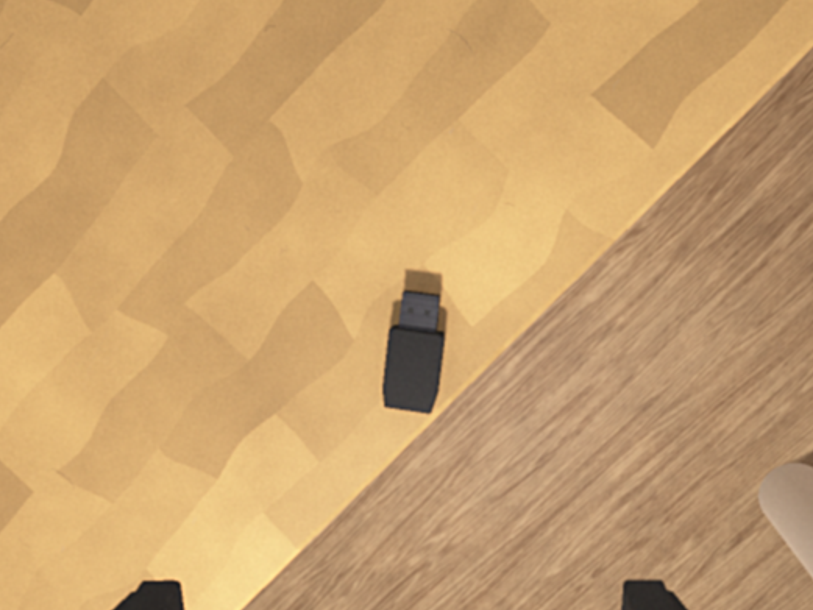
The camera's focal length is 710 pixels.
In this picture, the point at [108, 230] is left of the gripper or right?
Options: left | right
left
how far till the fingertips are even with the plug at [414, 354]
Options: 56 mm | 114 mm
114 mm
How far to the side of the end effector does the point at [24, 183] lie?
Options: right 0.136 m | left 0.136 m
left 0.136 m
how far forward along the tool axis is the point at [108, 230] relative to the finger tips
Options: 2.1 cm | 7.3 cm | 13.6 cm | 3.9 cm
13.6 cm
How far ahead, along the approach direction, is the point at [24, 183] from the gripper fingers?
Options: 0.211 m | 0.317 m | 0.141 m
0.141 m
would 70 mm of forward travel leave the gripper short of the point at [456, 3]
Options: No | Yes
Yes
